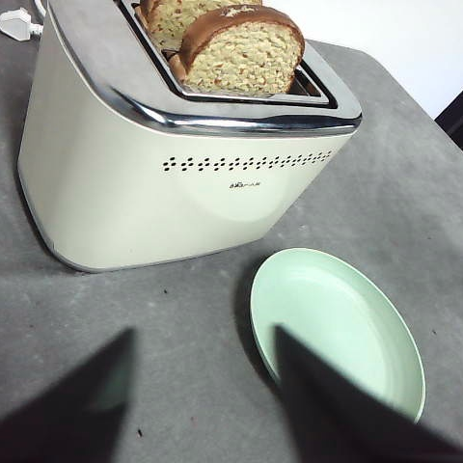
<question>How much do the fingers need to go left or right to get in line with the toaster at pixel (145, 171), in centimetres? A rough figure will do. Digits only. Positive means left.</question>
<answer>4</answer>
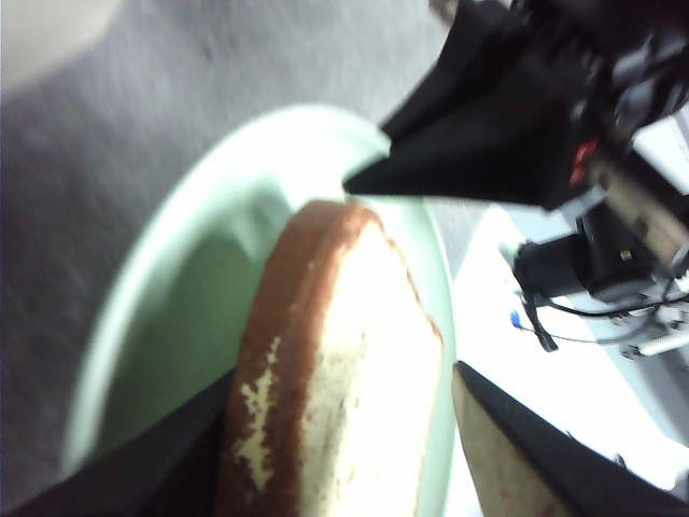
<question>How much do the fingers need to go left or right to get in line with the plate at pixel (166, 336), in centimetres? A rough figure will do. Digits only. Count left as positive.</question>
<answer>5</answer>
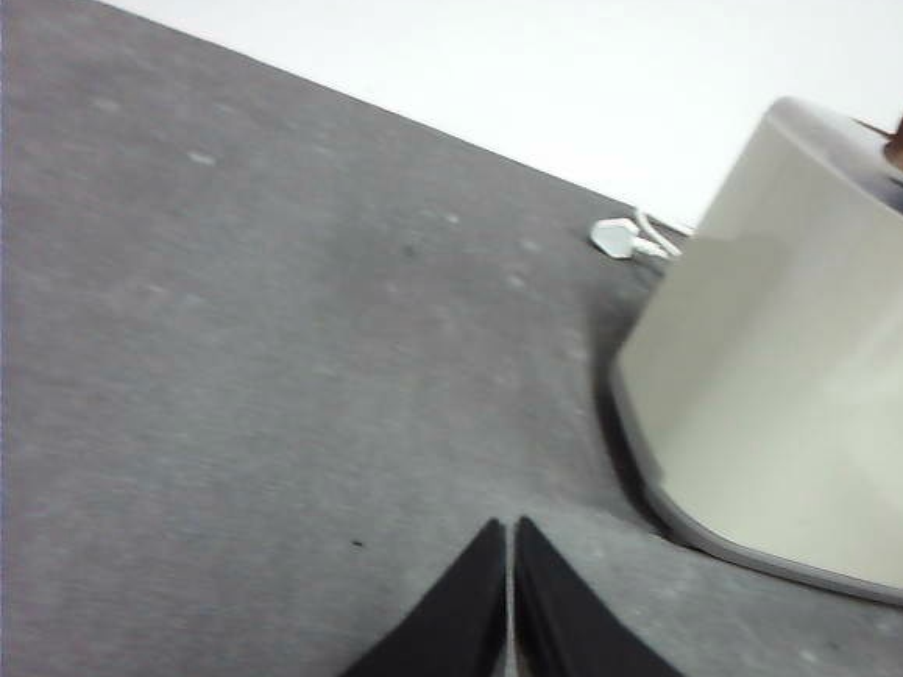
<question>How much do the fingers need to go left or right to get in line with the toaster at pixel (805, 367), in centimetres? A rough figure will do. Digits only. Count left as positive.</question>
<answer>-11</answer>
